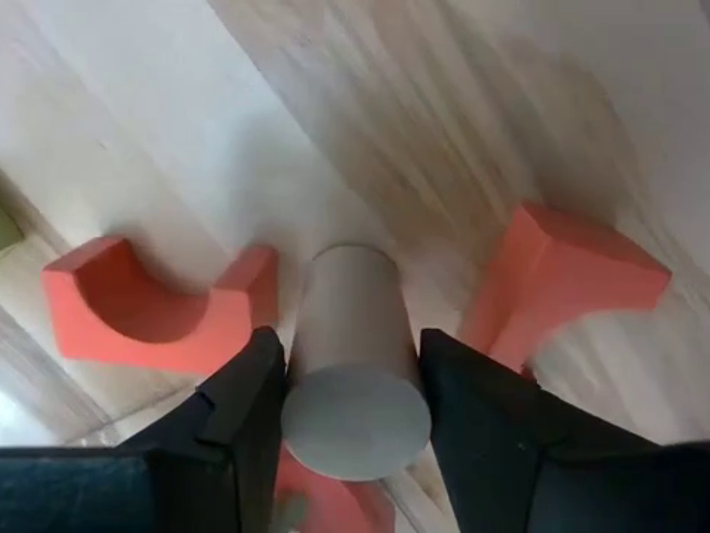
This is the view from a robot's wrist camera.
> Suppose a radar at the camera lens pinged once. Would the echo off the grey-topped cylinder at (354, 416) arrive after the echo off the orange arch block at (127, 323)?
no
> To stack the orange arch block at (127, 323) on top of the grey-topped cylinder at (354, 416), which way across the picture must the orange arch block at (127, 323) be moved, right or left?
right
> Coming at the orange arch block at (127, 323) from the same side as the grey-topped cylinder at (354, 416): is that the left or right in the camera image?
right
